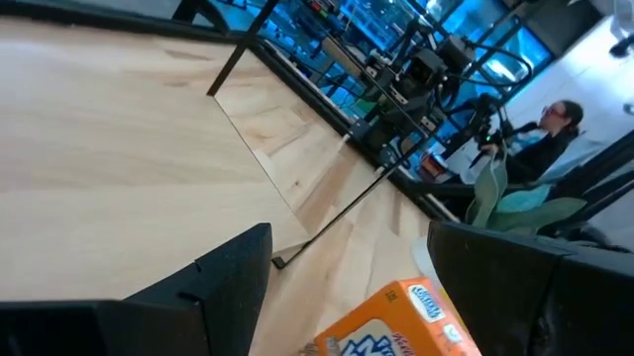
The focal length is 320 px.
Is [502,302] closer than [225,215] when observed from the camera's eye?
Yes

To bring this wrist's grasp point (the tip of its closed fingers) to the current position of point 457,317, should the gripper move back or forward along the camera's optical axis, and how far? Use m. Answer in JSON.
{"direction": "forward", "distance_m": 0.075}

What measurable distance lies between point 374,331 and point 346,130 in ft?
1.944

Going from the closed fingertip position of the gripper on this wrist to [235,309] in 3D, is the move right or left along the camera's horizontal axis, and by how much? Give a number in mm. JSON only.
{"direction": "left", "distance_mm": 30}

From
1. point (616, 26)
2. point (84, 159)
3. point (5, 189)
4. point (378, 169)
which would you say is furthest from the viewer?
point (616, 26)

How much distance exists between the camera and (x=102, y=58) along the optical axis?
341 millimetres

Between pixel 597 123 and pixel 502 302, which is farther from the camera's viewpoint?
pixel 597 123

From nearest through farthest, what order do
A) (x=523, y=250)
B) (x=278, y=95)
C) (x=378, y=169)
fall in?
(x=523, y=250)
(x=278, y=95)
(x=378, y=169)

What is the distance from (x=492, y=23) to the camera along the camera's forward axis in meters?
2.831

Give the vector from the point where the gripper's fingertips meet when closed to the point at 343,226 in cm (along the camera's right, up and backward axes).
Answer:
(2.2, -4.4, -33.0)

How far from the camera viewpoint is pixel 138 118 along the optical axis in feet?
0.797

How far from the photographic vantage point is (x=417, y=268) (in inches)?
19.83

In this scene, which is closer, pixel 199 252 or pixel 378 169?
pixel 199 252

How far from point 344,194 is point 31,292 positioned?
42.1cm

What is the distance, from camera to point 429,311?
0.579ft

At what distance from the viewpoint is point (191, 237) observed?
20.0 cm

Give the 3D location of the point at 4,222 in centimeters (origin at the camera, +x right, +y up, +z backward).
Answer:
(-13.8, -1.8, -13.9)

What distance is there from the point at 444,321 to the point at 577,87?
3.312 meters

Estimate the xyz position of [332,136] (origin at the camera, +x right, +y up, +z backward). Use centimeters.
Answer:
(2.6, 9.5, -68.7)

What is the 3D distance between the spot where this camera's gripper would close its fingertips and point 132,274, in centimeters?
11.9

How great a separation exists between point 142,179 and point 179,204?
0.028 m

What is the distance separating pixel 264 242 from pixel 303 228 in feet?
0.637

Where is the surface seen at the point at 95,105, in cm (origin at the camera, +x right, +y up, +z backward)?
(-15.7, 5.3, -22.2)

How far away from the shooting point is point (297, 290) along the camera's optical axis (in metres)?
0.296

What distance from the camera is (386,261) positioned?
45.2cm

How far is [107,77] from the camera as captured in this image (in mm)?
253

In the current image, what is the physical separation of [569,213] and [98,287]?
1.617ft
